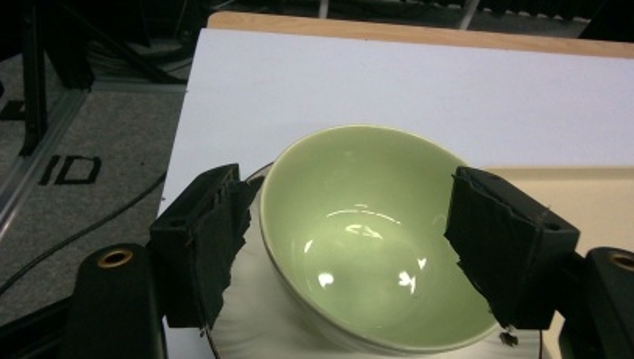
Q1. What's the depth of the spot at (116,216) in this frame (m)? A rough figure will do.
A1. 0.95 meters from the camera.

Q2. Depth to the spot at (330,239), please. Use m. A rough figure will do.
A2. Close to 0.20 meters.

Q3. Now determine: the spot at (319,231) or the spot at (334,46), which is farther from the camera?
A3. The more distant is the spot at (334,46).

